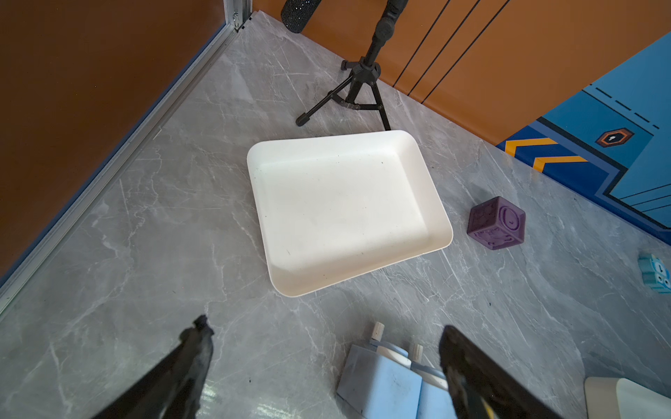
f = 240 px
In the camera view, is neither 'the gripper is right of the dark purple block at x=497, y=219' nor 'the dark purple block at x=497, y=219 is left of the gripper' false?
no
In the camera view, is neither 'the gripper is left of the dark purple block at x=497, y=219' nor 'the dark purple block at x=497, y=219 is right of the gripper' false?
yes
